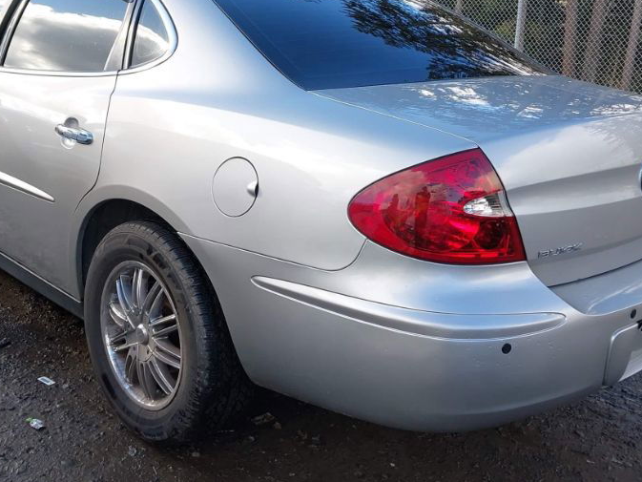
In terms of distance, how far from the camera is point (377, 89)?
7.92 feet

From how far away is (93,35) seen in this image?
2.88 meters

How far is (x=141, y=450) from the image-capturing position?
2.62 meters

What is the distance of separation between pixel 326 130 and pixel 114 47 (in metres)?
1.09

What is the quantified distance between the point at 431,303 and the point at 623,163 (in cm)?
76

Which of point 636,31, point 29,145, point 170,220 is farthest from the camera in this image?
point 636,31

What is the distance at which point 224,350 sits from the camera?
2366 mm

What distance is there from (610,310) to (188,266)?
1198 mm

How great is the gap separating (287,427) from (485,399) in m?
1.01

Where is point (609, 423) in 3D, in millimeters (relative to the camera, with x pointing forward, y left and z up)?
(2989, -1056, -667)

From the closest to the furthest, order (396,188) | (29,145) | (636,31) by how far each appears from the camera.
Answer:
1. (396,188)
2. (29,145)
3. (636,31)

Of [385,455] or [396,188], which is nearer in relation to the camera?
[396,188]

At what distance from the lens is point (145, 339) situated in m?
2.60

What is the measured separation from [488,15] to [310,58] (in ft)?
43.2

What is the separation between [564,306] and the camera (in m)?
2.07

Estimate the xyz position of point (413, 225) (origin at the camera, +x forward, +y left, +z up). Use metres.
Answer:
(1.97, -0.23, 0.04)

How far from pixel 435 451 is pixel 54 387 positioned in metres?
1.45

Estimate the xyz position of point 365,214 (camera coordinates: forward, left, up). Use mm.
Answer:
(1985, -112, 69)

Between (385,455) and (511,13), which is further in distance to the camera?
(511,13)

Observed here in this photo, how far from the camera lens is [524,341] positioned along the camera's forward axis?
77.9 inches

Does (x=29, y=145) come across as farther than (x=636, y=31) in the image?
No

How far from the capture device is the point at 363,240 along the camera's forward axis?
78.2 inches

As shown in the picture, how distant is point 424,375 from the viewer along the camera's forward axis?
1.97m
